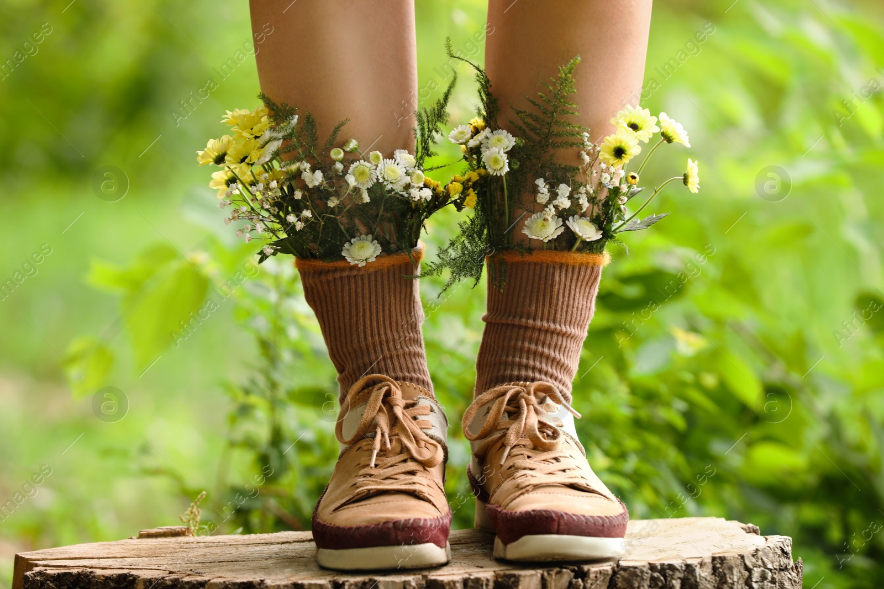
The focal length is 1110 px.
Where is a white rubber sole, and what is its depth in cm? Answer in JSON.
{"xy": [550, 545], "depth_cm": 75.3}
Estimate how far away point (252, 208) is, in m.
0.85
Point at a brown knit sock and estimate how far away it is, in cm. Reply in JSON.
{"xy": [369, 317], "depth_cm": 86.1}
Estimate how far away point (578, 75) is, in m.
0.83
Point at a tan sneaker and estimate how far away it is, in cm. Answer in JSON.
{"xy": [385, 482], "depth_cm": 80.1}
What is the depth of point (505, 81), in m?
0.86
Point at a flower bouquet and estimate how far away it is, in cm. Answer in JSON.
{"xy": [325, 186], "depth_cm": 83.4}
